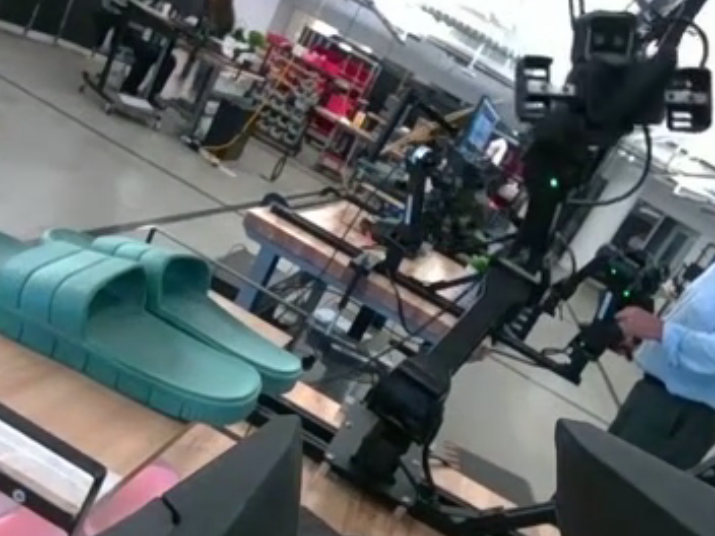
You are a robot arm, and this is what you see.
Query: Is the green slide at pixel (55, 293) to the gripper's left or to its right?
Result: left
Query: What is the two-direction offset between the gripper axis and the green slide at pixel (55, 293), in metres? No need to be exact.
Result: left 0.24, down 0.08
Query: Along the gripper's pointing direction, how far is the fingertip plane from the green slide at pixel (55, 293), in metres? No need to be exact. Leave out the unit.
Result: 0.35
